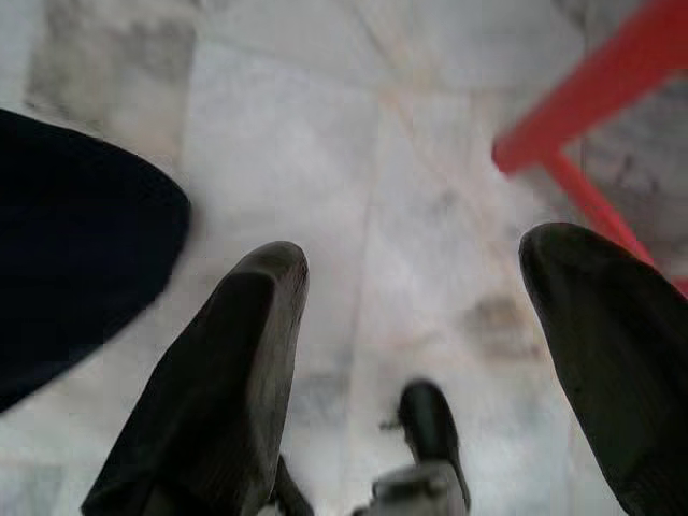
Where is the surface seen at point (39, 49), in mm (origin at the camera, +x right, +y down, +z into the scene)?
(-563, -369, 794)

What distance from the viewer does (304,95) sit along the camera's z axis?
0.71 m

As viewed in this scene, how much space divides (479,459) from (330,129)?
54.3cm

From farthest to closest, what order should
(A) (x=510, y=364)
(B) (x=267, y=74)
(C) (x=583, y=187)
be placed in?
(B) (x=267, y=74) → (A) (x=510, y=364) → (C) (x=583, y=187)

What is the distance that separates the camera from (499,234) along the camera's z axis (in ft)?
2.14

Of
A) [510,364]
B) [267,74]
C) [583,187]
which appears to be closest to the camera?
[583,187]

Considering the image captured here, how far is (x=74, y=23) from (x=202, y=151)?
0.36 meters

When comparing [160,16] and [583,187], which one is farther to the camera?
[160,16]

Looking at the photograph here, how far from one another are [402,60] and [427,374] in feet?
1.61

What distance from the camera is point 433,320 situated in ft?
2.11

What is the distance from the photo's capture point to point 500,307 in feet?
2.08

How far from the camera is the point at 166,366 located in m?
0.06

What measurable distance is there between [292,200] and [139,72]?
36.7 cm

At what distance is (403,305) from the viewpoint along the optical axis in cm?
65.1

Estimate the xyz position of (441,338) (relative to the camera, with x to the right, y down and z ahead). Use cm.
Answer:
(14.0, 12.8, 63.9)

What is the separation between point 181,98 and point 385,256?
0.44m

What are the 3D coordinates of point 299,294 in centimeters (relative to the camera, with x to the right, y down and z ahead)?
(-1.0, 0.9, 8.9)

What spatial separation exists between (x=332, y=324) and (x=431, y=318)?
148 millimetres

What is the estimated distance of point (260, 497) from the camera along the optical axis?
0.07 metres

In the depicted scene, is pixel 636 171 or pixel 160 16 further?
pixel 160 16

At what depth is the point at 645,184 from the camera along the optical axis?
635 millimetres

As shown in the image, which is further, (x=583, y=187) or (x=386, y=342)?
(x=386, y=342)

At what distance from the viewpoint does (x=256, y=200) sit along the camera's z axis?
0.70 meters
